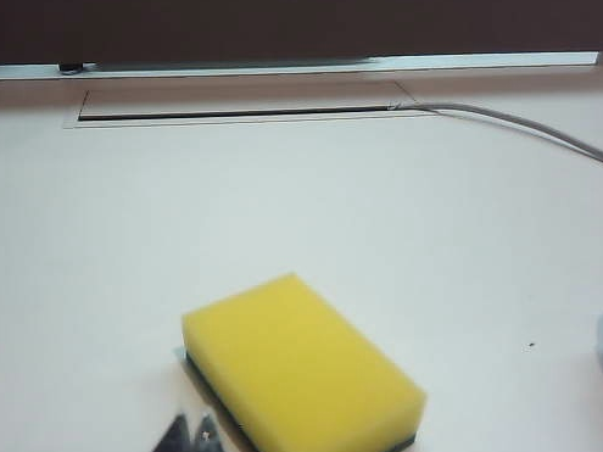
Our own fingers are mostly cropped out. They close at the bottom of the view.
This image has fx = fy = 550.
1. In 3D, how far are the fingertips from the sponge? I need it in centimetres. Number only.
15.7
